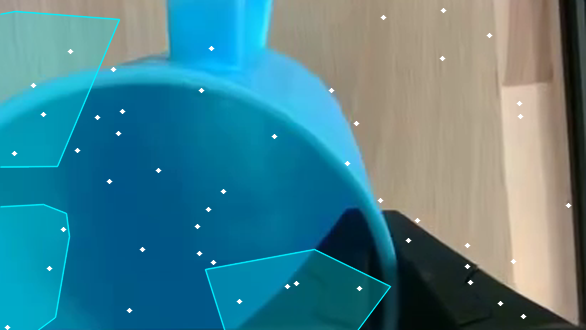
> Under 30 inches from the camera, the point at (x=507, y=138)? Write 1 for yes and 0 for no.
1
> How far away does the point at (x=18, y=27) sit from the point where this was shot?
12 inches
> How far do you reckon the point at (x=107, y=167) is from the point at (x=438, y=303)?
3 inches
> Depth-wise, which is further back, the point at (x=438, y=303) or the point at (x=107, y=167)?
The point at (x=107, y=167)
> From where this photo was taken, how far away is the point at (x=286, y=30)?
12 inches
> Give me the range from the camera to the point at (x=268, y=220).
6 inches
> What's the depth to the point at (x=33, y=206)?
4 inches
